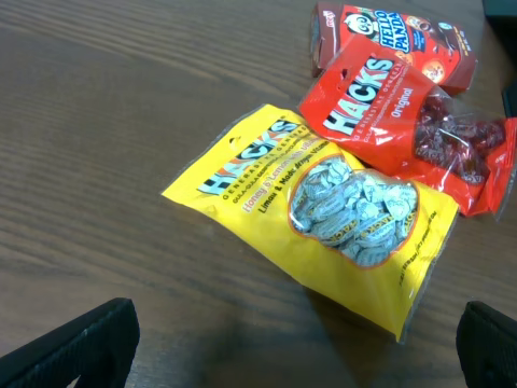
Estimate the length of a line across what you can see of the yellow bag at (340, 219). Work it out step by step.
True span: about 16.0 cm
Edges: (212, 145), (429, 271)
Span in the image = sqrt((429 - 212)^2 + (271 - 145)^2) = 251 px
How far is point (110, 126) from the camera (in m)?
0.249
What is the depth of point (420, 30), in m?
0.311
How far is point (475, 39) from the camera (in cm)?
40.5
